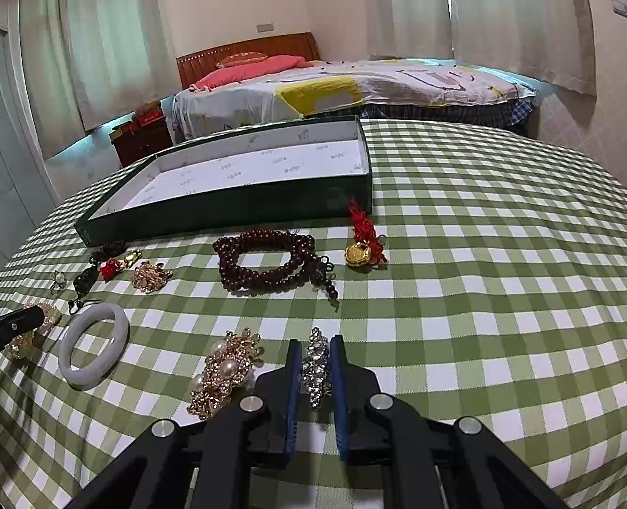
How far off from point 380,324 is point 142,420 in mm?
135

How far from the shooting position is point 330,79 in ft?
2.052

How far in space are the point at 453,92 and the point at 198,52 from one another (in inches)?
87.94

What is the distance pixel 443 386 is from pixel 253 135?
0.391m

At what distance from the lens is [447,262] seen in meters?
0.171

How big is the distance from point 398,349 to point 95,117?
2650 millimetres

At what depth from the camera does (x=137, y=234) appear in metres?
0.252

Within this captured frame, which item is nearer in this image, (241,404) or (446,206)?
(241,404)

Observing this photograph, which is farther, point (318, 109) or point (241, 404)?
point (318, 109)

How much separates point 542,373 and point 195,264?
0.233 metres

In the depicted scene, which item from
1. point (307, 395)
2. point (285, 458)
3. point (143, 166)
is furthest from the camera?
point (143, 166)

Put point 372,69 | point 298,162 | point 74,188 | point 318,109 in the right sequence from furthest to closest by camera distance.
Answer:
point 74,188 > point 372,69 > point 318,109 > point 298,162

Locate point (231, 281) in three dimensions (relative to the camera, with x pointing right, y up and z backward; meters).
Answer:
(-0.052, -0.016, -0.178)

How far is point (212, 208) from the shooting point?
227mm

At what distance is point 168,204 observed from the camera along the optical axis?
22.6 cm

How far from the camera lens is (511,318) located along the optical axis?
0.128 meters

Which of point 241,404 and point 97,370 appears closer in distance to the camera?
point 241,404

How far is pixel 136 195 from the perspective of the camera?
1.194ft

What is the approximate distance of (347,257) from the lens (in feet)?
0.591

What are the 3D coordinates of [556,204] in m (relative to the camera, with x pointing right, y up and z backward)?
(0.245, 0.057, -0.211)

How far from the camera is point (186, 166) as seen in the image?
41.3cm

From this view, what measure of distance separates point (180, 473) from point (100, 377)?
12.7cm

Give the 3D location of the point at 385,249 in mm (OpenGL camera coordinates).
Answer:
(48, 4, -188)
